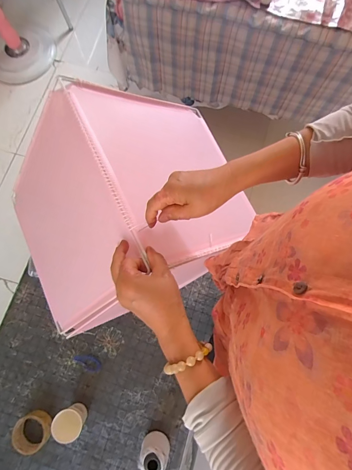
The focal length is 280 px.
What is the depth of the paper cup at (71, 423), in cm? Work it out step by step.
Endpoints: (71, 405), (71, 443)
Real size ≈ 9.6 cm
Size in the image = 443 − 405 = 38 px
Distance from the camera = focal length × real size / size in the image = 280 × 9.6 / 38 = 70.7 cm
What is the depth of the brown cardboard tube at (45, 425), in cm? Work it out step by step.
Endpoints: (31, 411), (31, 455)
Real size ≈ 11.4 cm
Size in the image = 455 − 411 = 44 px
Distance from the camera = focal length × real size / size in the image = 280 × 11.4 / 44 = 72.5 cm
